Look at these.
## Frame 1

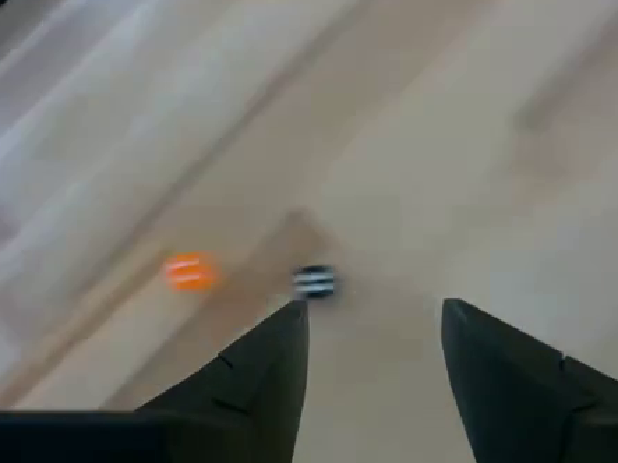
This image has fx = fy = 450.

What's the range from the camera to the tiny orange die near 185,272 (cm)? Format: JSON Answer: {"answer_cm": 19.9}
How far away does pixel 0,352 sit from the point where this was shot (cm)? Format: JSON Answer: {"answer_cm": 21.5}
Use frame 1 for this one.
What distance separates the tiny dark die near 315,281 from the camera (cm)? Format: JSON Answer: {"answer_cm": 19.0}
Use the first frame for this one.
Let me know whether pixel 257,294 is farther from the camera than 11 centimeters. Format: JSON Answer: {"answer": true}
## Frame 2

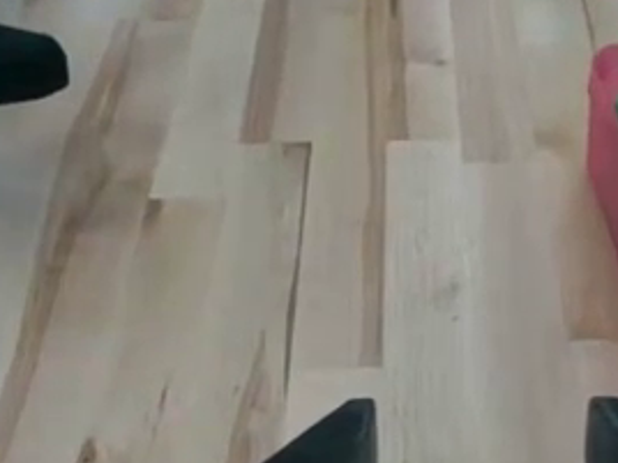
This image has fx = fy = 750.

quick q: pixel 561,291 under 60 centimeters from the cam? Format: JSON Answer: {"answer": true}
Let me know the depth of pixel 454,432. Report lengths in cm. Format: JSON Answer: {"answer_cm": 31.3}
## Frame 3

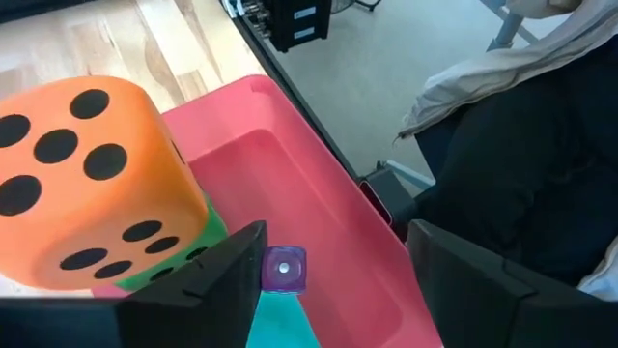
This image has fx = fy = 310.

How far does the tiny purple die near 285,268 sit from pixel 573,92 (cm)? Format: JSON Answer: {"answer_cm": 64.1}
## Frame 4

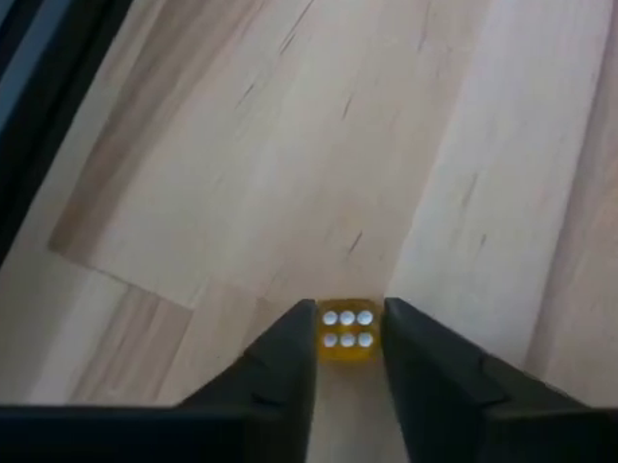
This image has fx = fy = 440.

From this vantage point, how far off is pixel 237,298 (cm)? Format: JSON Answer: {"answer_cm": 10.8}
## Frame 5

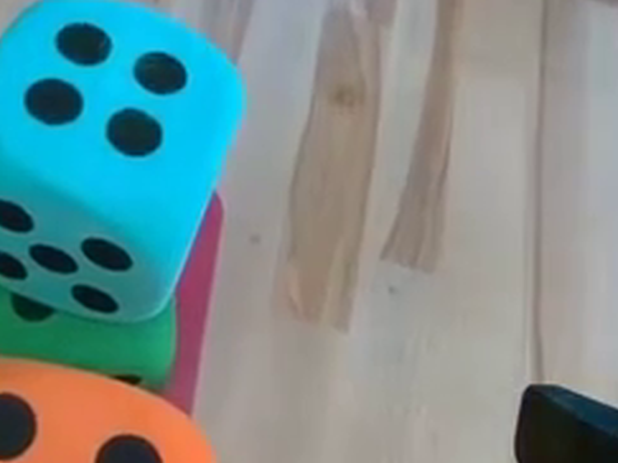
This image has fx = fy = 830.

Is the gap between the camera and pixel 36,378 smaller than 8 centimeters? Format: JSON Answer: {"answer": false}
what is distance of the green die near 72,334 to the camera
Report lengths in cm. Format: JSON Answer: {"answer_cm": 28.9}
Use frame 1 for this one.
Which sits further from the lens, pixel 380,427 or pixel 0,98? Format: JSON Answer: {"answer": "pixel 0,98"}
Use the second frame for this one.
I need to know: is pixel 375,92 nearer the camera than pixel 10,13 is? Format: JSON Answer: {"answer": true}
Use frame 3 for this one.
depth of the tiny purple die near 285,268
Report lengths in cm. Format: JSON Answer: {"answer_cm": 9.0}
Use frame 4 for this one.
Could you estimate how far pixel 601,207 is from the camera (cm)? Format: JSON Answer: {"answer_cm": 10.8}
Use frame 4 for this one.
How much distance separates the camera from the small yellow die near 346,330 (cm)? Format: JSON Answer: {"answer_cm": 10.2}
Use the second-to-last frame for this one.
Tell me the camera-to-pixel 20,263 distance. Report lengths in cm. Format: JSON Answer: {"answer_cm": 11.1}
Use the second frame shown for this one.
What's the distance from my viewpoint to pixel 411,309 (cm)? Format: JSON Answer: {"answer_cm": 36.0}
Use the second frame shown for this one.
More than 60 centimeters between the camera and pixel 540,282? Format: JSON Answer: {"answer": false}
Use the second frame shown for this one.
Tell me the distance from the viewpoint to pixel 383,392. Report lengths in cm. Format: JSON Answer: {"answer_cm": 33.1}
